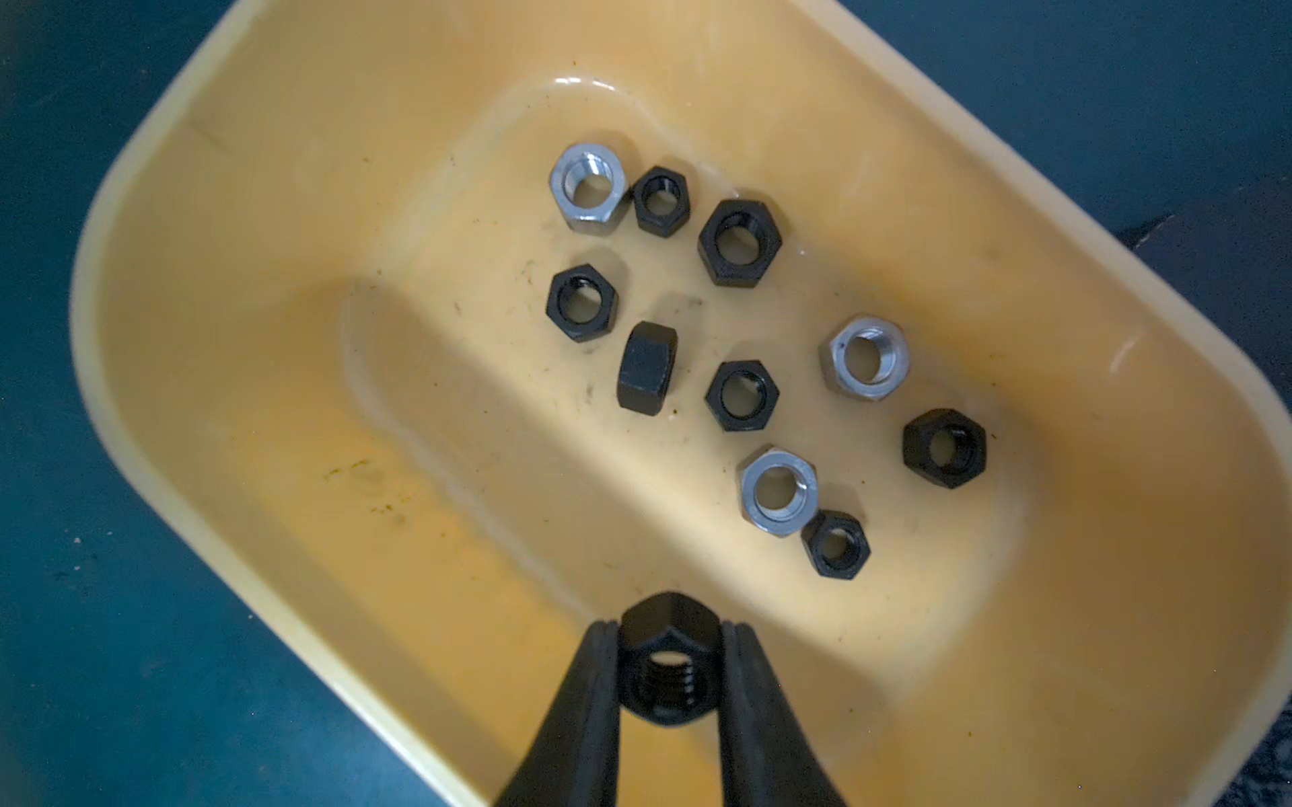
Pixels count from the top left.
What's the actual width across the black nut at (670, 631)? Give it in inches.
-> 0.8in
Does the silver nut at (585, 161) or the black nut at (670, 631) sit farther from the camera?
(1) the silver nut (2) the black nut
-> (1)
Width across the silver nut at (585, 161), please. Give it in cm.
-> 2.5cm
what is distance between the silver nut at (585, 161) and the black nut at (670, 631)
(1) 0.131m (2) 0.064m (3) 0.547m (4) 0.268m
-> (1)
